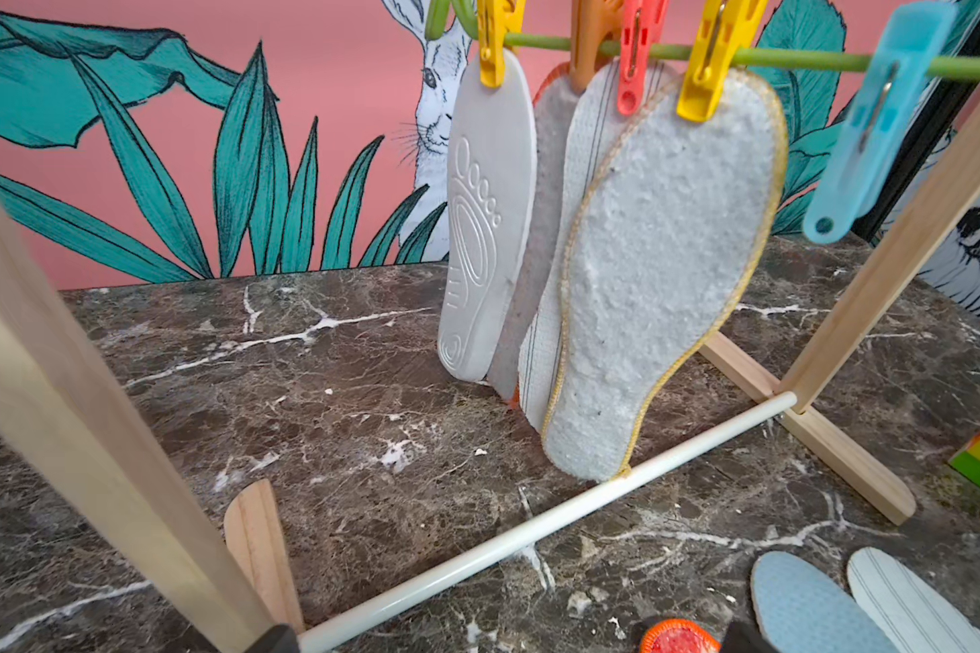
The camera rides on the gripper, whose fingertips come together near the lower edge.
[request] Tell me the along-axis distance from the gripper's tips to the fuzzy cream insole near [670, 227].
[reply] Moving straight along its axis, the tool tip reaches the level of the fuzzy cream insole near [670, 227] after 13.2cm.
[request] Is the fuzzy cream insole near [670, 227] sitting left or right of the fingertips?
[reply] The fuzzy cream insole near [670, 227] lies to the gripper's right.
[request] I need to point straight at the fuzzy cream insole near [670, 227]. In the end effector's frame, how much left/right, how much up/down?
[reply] The sideways and vertical offset from the gripper's axis to the fuzzy cream insole near [670, 227] is 6.8cm right and 6.0cm up.
